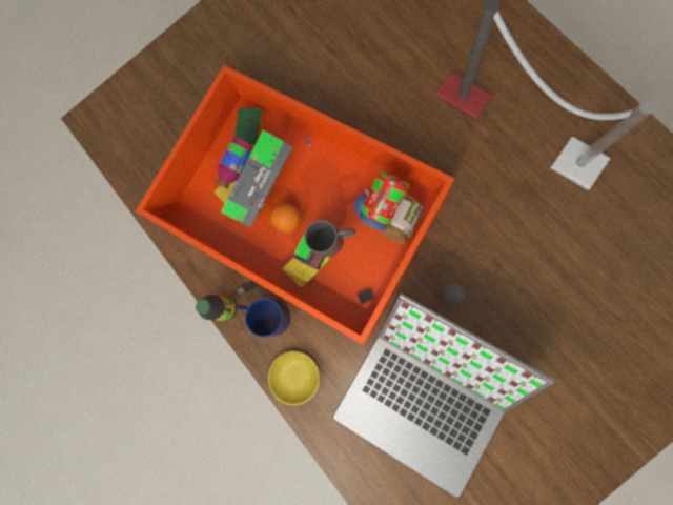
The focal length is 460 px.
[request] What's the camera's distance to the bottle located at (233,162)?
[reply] 102.6 centimeters.
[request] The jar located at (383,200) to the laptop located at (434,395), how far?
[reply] 44.6 centimeters.
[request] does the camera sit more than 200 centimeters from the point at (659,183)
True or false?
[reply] False.
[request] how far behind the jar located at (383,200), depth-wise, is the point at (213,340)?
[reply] 86.7 centimeters.
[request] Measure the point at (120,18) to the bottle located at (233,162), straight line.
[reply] 156.9 centimeters.
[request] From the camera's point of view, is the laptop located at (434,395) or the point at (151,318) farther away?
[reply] The point at (151,318).
